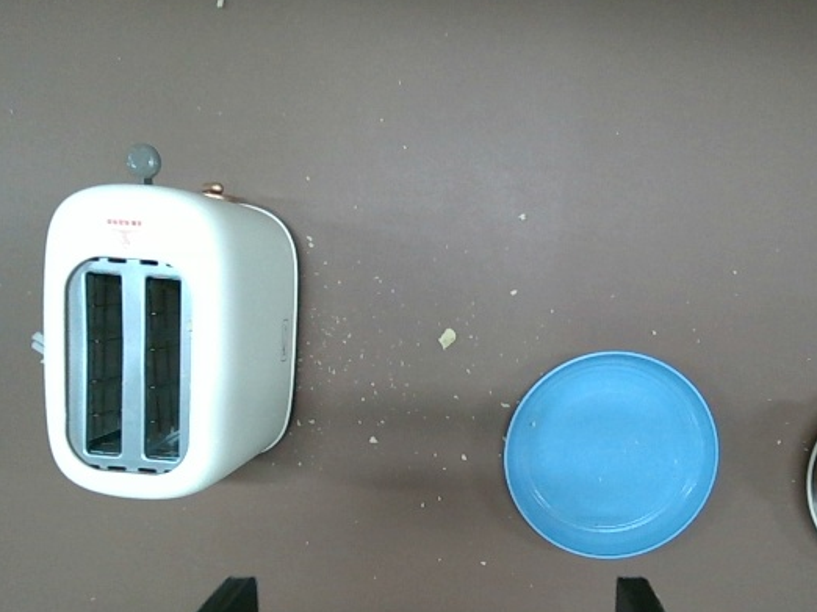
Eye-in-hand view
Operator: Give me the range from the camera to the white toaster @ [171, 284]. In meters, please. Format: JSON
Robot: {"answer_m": 0.430}
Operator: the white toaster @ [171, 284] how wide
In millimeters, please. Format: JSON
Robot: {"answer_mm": 188}
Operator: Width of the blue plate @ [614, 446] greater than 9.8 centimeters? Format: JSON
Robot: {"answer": true}
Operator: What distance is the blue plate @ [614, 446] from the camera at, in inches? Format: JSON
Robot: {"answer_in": 22.8}
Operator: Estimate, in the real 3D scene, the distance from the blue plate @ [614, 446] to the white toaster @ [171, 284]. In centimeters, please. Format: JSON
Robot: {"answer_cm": 40.3}
